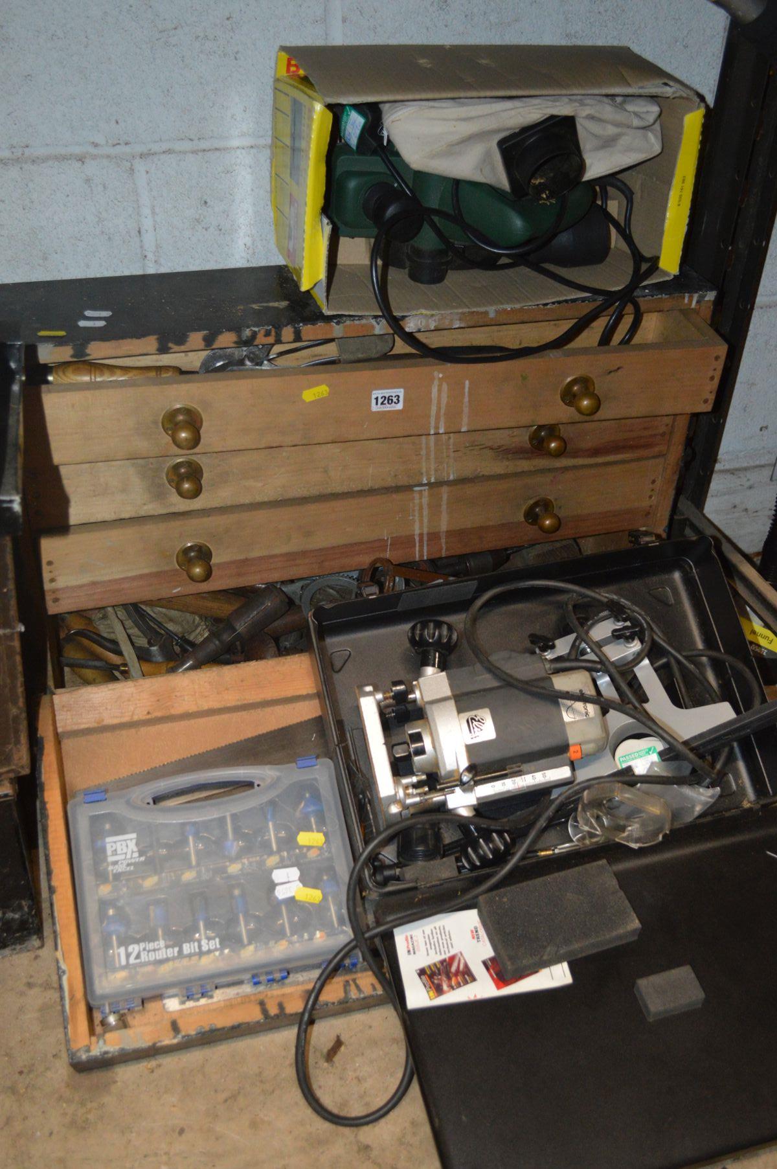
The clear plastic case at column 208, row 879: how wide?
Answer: 23.2 cm
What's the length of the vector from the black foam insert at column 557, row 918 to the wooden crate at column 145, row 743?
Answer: 40.8 cm
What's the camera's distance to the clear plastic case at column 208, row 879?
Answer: 100.9 cm
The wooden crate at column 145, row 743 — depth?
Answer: 110.4 cm
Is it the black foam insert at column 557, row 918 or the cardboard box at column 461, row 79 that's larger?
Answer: The cardboard box
